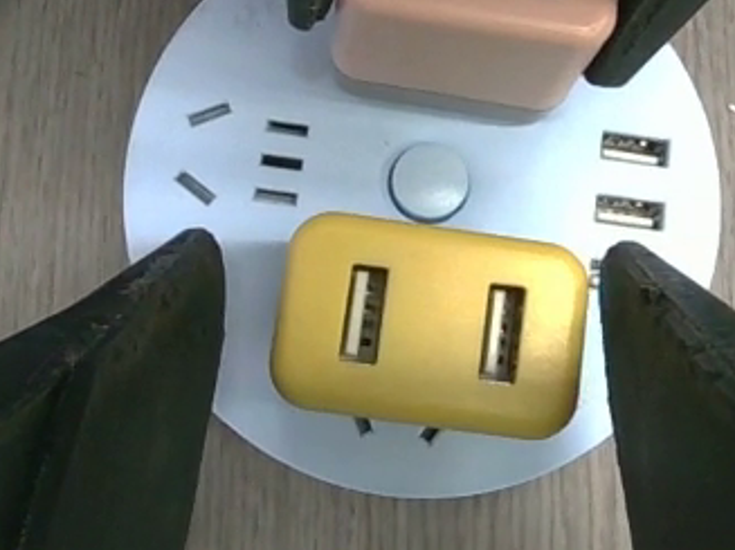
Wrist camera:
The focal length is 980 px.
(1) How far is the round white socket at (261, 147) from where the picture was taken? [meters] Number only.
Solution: 0.174
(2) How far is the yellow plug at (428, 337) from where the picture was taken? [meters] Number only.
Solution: 0.124
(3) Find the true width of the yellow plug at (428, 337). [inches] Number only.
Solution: 1.0
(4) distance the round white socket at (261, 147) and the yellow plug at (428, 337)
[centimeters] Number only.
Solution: 6.3
